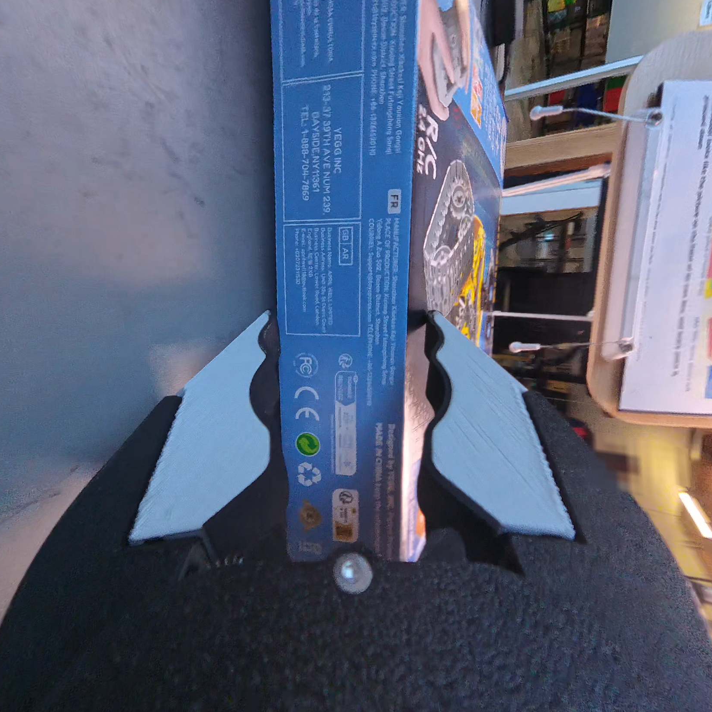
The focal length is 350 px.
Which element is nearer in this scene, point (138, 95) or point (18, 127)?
point (18, 127)

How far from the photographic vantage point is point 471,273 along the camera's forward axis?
20.5 cm

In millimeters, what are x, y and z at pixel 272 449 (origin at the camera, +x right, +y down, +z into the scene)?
(-18, 20, 76)

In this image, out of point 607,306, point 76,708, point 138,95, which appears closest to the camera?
point 76,708

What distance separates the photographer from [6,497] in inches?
3.42

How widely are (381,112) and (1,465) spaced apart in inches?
5.94

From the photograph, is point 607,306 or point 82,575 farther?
point 607,306

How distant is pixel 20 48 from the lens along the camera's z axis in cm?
7.9

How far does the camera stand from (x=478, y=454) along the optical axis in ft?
0.25

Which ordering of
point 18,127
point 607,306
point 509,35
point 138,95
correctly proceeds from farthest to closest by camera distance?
point 509,35 → point 607,306 → point 138,95 → point 18,127

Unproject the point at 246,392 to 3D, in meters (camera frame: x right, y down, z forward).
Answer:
(-0.029, 0.009, 0.092)

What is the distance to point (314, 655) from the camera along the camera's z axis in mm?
45

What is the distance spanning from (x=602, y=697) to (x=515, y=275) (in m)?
2.59

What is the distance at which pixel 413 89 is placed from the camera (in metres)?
0.12

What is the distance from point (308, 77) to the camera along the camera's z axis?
0.410 feet

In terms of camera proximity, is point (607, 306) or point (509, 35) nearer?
point (607, 306)

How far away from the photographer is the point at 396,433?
5.51 inches

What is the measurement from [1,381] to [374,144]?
0.13 metres

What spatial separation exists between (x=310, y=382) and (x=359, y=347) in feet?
0.09

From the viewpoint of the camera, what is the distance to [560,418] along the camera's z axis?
0.09 meters

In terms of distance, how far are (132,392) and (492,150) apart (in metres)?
0.25

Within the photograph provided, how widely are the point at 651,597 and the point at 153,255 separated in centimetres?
14.1

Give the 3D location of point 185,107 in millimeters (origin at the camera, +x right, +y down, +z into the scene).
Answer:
(-56, -83, 114)
